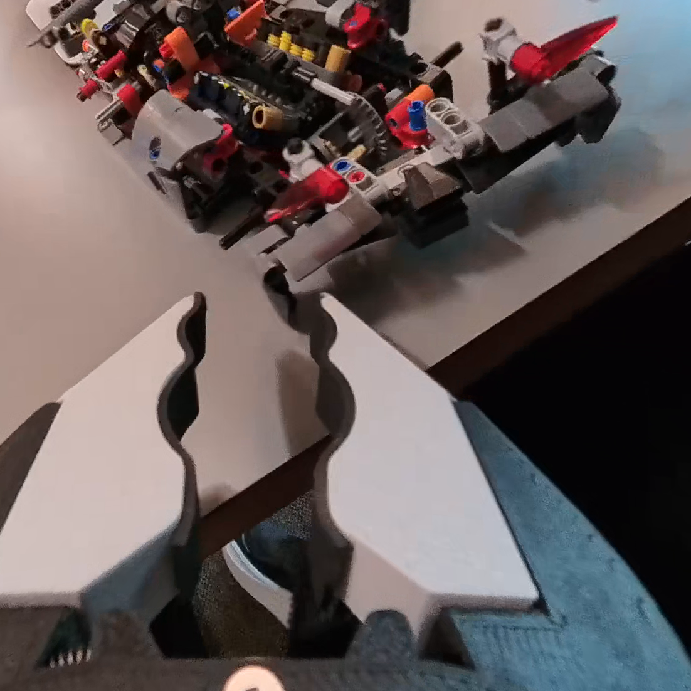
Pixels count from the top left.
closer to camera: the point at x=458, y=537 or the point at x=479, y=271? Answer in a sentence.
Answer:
The closer one is the point at x=458, y=537.
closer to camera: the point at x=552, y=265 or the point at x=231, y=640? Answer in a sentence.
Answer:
The closer one is the point at x=552, y=265.
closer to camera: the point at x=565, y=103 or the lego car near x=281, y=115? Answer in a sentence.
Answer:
The closer one is the point at x=565, y=103.
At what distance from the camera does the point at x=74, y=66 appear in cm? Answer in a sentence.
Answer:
That's 30.7 cm.
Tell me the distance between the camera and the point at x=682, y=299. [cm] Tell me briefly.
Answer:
About 29.9 cm.
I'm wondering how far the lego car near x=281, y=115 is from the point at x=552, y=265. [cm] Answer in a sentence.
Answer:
It's about 10.6 cm.
